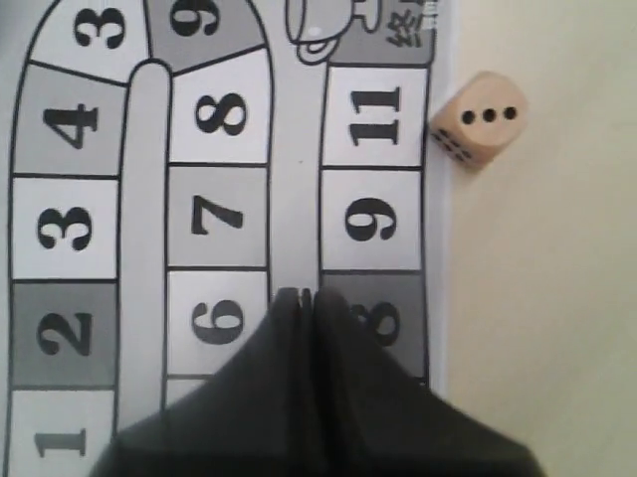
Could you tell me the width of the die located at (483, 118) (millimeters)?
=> 37 mm.
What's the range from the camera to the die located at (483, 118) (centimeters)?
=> 18.6 cm.
